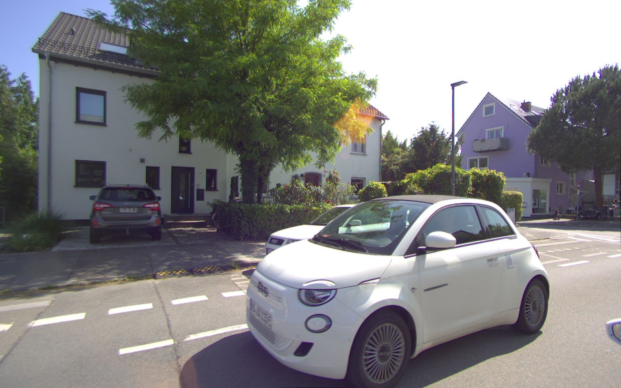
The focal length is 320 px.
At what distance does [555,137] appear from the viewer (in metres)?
27.1

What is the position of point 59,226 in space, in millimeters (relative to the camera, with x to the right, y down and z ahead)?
(-7887, 913, 9933)

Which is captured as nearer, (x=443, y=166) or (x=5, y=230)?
(x=5, y=230)

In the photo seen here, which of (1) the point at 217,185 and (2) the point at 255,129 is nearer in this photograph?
(2) the point at 255,129

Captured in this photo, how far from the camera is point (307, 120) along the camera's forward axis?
862 centimetres

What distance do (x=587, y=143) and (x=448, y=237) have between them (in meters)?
29.1

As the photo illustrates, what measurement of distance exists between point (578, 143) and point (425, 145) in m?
13.9

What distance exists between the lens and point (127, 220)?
901 centimetres

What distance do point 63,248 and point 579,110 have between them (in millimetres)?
33106

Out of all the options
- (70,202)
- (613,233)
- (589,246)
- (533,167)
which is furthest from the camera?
(533,167)

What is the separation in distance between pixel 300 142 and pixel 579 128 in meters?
24.3

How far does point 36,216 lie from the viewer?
9483 millimetres

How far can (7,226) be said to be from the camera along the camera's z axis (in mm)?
9266

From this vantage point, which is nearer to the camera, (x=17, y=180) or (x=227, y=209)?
(x=227, y=209)

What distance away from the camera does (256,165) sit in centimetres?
1207

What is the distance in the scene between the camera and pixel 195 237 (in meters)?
9.23

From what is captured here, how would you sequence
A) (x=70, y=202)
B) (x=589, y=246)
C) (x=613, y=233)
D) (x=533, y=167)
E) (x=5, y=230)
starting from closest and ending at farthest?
(x=5, y=230), (x=589, y=246), (x=70, y=202), (x=613, y=233), (x=533, y=167)

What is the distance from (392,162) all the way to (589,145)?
1662cm

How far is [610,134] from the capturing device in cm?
2360

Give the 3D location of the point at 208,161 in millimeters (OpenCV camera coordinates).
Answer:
(-5067, -1645, 15496)

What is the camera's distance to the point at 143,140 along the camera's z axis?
46.0 feet

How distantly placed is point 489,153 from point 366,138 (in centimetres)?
2151

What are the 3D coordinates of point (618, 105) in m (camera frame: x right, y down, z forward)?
(23.45, -6.68, 24.46)
